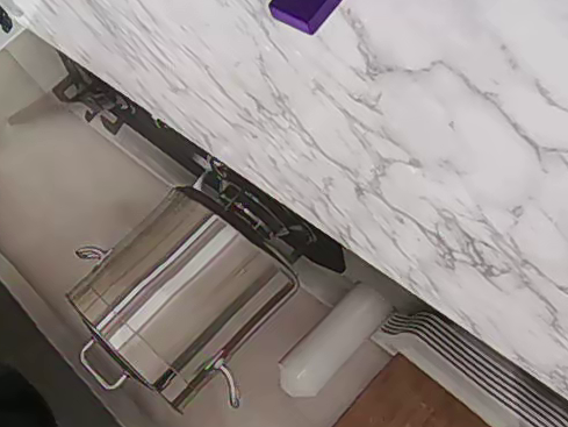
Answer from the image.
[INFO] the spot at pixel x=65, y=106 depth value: 1104 millimeters.
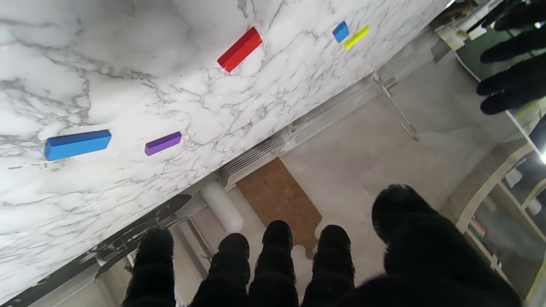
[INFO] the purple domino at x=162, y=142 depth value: 274 millimeters.
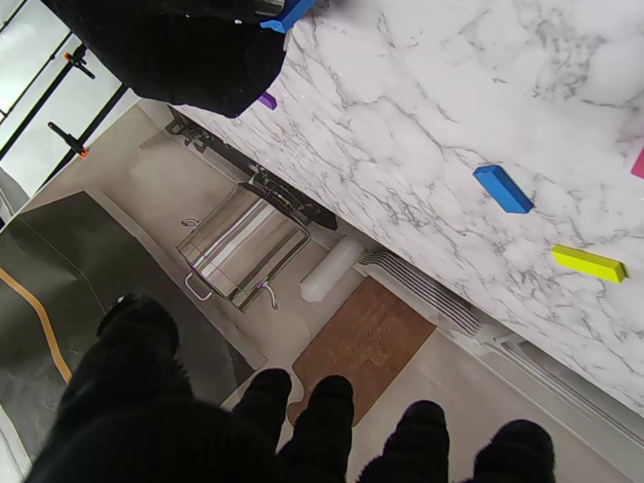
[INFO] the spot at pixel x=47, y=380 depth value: 797 millimeters.
